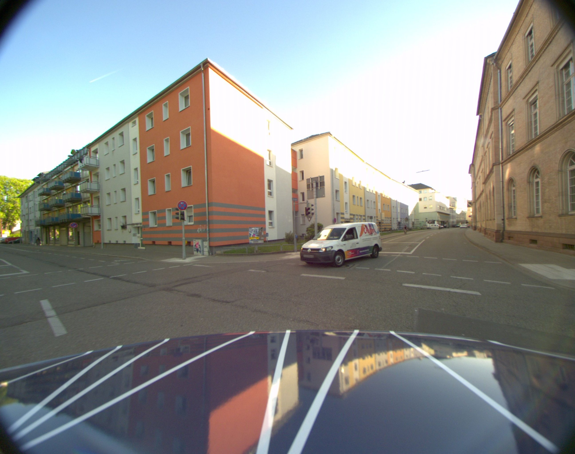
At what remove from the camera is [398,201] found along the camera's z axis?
49415 millimetres

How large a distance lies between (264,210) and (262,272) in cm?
964

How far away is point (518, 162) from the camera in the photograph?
12.8 metres

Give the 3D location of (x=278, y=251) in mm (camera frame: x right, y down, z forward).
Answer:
(-645, 1456, 13398)

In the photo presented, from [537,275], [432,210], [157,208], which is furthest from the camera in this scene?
[432,210]

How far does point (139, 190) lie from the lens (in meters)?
18.1

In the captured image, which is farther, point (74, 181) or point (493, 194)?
point (74, 181)

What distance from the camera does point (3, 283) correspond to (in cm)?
771

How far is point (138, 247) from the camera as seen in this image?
19.5 meters

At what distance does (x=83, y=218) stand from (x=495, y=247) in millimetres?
39686

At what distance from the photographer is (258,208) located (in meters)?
16.7

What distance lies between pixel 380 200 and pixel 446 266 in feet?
112

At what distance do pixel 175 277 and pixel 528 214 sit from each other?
19005 mm

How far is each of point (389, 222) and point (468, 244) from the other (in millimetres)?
29127

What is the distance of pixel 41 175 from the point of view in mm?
43392

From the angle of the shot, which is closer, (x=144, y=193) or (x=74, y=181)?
(x=144, y=193)

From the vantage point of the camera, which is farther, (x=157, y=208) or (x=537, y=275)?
(x=157, y=208)

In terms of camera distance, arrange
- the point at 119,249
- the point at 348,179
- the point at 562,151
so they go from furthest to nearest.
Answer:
the point at 348,179 → the point at 119,249 → the point at 562,151

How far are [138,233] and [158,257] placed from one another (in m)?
7.90

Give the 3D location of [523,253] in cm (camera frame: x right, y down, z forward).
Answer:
(1165, 123, 1002)

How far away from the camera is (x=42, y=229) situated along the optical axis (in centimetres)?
3962

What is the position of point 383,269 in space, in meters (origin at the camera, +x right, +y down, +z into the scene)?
(3.62, 1.55, 7.70)

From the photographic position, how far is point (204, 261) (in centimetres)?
1175
